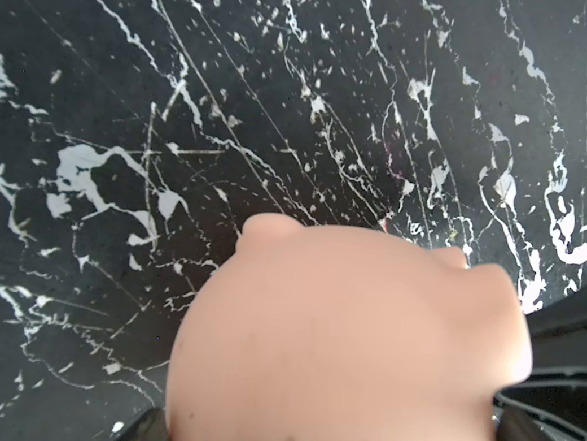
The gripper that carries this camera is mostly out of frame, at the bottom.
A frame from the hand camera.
How far do I need to slide sideways to line up with the pale pink piggy bank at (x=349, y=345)?
Looks like 3 mm right.
camera image wise should i go up or down to be aiming at the pale pink piggy bank
In the picture, up.
I'd like the distance from the camera to the pale pink piggy bank.
It's 82 mm away.
